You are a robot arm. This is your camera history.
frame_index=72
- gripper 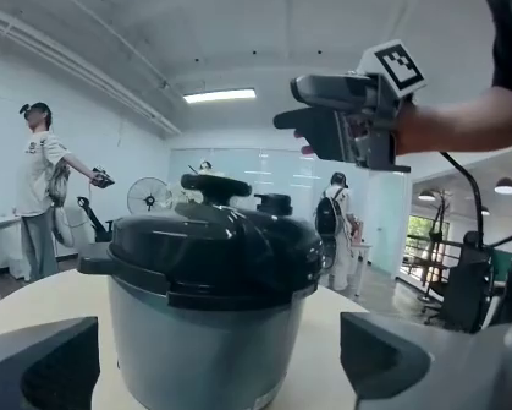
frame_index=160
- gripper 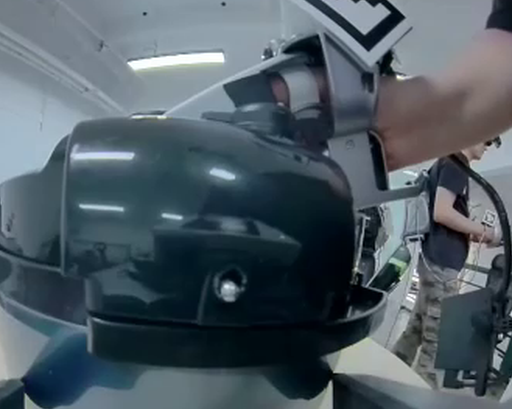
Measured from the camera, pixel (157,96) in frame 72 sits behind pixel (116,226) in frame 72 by 3.399 m.
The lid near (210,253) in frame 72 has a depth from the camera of 0.116 m.
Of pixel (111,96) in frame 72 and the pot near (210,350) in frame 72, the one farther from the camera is pixel (111,96) in frame 72.
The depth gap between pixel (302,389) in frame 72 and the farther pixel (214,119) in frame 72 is 4.032 m.
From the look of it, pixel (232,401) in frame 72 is 0.113 m from the camera.
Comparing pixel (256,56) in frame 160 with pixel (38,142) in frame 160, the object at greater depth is pixel (256,56) in frame 160.
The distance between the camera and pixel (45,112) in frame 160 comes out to 2.579 m.
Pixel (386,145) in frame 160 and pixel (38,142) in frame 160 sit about 3.894 m from each other.
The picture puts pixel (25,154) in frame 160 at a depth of 2.248 m.
